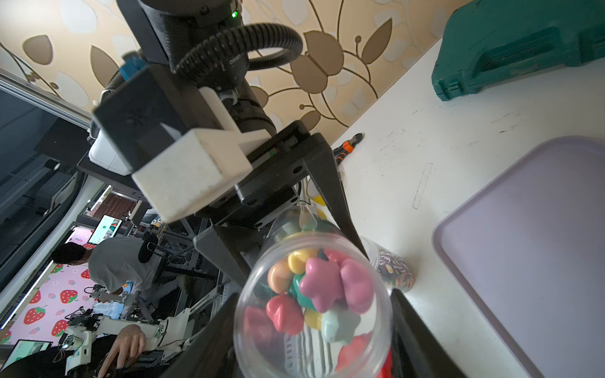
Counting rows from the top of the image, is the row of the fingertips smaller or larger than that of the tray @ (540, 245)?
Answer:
The row number is larger for the fingertips.
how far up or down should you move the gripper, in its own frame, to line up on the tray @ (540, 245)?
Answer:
For the arm to point straight at the tray @ (540, 245), its up/down shift in the end effector's frame is 8.4 centimetres down.
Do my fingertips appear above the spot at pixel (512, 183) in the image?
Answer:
No.
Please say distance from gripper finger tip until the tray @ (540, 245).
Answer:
The straight-line distance between the gripper tips and the tray @ (540, 245) is 31.5 centimetres.
